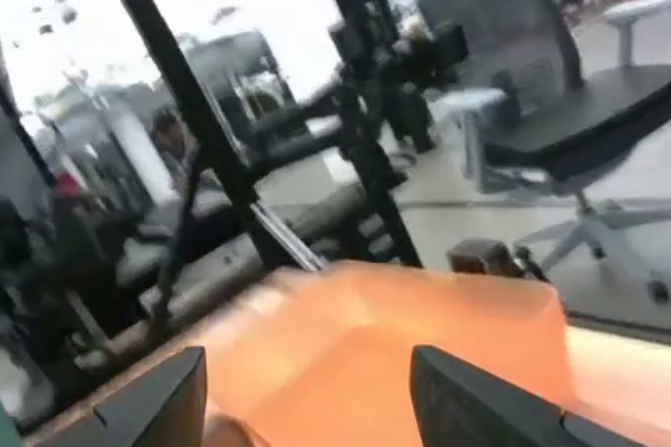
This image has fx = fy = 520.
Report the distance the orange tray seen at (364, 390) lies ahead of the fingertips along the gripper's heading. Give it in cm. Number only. 26.5
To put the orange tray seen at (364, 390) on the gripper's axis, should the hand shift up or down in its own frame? down
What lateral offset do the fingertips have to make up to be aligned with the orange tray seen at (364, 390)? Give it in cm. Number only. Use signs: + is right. +7.0
